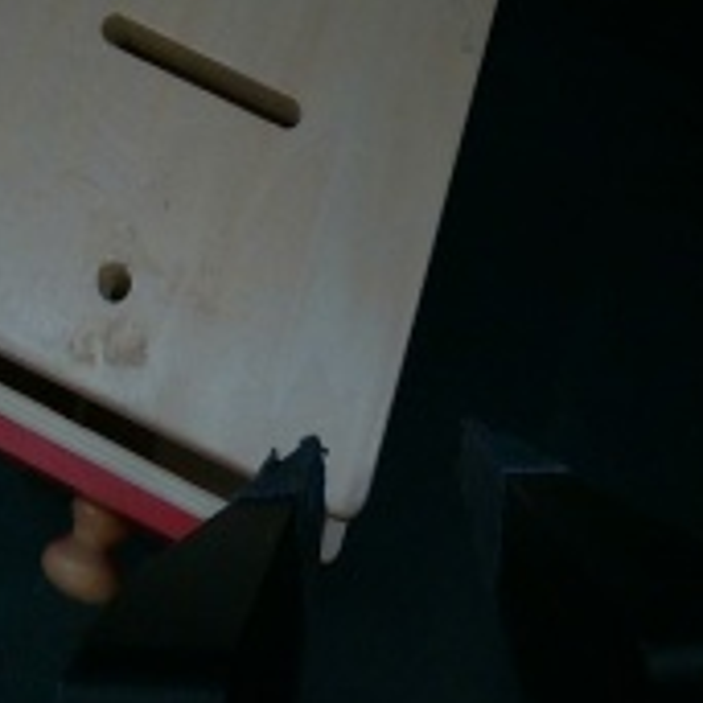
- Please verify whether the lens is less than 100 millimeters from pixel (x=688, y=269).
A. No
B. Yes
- A
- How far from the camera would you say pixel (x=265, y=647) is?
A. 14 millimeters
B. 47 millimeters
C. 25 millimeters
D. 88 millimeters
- D
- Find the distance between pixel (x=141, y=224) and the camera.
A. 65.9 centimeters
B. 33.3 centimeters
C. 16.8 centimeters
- C
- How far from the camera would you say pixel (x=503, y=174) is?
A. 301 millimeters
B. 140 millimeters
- A
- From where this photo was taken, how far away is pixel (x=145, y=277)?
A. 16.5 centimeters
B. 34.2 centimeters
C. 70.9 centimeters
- A
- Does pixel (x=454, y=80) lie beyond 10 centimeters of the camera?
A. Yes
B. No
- A
